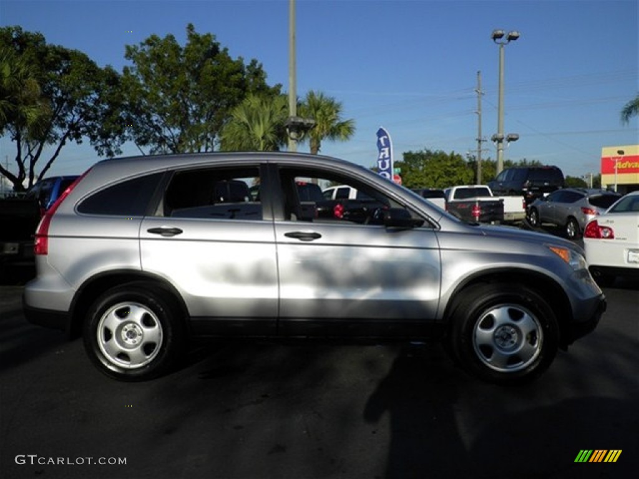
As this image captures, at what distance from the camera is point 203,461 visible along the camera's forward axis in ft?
10.3

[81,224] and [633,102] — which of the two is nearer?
[81,224]

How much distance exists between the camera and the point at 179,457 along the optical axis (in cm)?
321

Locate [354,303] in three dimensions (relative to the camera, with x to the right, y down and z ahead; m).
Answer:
(0.26, 0.48, 4.17)

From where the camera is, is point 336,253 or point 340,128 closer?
point 336,253

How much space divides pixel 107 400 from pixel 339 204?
3029 mm

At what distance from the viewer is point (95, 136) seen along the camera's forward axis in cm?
3178

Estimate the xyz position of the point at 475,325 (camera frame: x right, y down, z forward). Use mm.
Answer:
(1161, 644, 4184)

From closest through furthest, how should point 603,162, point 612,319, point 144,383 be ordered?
point 144,383
point 612,319
point 603,162

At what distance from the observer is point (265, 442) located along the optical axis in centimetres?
339

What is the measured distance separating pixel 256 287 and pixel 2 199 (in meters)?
6.90

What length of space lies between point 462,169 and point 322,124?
4505 cm

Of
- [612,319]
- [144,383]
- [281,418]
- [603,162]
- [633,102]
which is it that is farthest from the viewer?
[603,162]

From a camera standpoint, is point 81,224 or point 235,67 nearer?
point 81,224

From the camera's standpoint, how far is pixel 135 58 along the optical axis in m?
29.7

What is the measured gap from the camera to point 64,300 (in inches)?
168

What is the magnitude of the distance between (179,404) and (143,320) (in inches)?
28.3

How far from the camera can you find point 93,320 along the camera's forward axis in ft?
14.0

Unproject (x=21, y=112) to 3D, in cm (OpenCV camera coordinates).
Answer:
(-953, -406, 1795)

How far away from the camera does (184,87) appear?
94.7 feet

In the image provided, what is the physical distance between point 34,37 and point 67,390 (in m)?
28.6

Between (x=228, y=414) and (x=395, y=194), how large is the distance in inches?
79.7

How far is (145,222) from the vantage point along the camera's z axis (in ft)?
14.0
